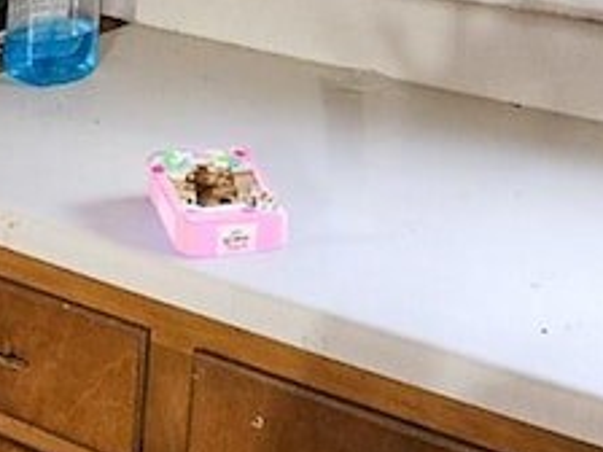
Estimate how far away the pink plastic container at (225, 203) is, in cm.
114.6
